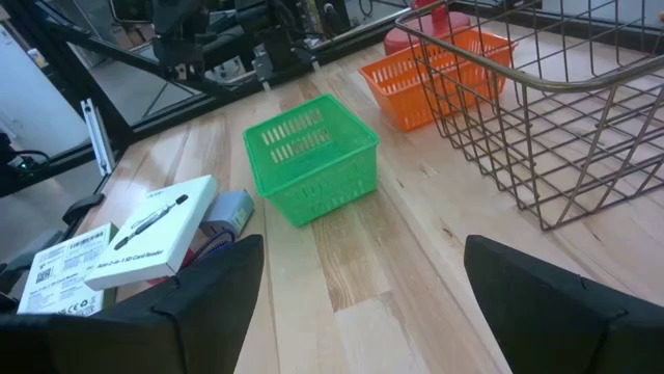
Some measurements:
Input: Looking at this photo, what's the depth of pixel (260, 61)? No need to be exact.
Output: Maybe 68 centimeters.
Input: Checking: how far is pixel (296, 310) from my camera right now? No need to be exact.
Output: The depth is 25 centimeters.
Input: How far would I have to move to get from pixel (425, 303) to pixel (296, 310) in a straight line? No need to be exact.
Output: About 9 centimeters.
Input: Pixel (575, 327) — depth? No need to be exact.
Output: About 6 centimeters.
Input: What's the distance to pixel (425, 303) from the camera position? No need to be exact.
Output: Roughly 22 centimeters.
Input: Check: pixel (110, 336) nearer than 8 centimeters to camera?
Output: yes
